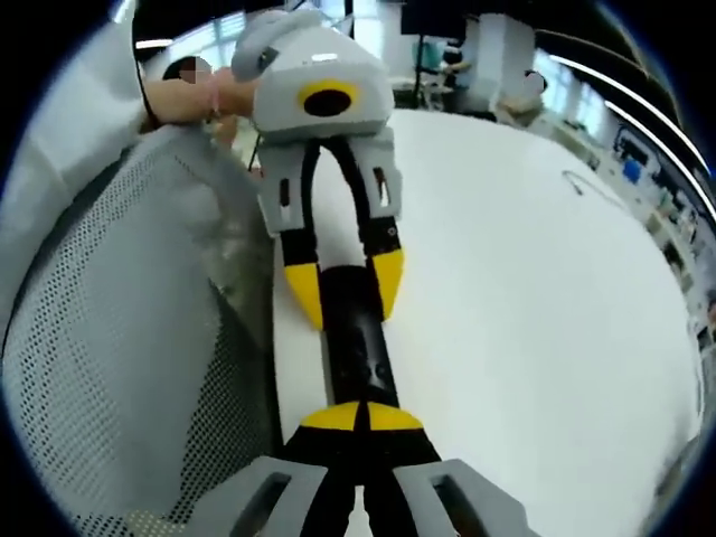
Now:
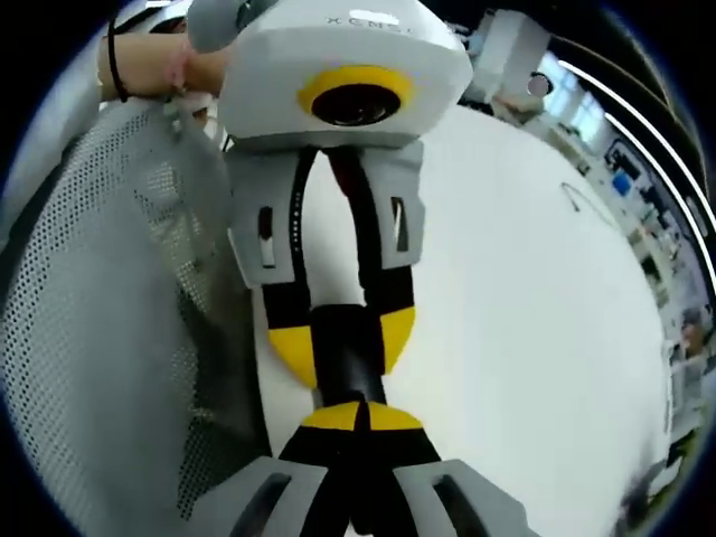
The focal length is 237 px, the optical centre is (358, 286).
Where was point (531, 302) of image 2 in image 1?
[532, 268]
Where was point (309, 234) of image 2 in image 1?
[322, 217]
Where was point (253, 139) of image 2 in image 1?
[275, 132]
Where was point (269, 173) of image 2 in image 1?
[284, 155]
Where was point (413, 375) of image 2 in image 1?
[414, 325]
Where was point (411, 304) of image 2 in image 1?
[398, 248]
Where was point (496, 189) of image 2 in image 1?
[493, 179]
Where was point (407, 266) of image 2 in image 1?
[391, 217]
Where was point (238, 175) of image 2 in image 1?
[264, 157]
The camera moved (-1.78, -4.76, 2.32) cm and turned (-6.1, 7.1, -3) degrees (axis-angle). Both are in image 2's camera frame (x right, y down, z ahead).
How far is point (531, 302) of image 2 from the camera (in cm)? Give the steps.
In image 1: (532, 268)
Lens distortion: too large to triangulate
Depth ≈ 19.0 cm
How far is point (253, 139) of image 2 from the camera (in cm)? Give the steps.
In image 1: (275, 132)
Lens distortion: too large to triangulate
Depth ≈ 6.4 cm
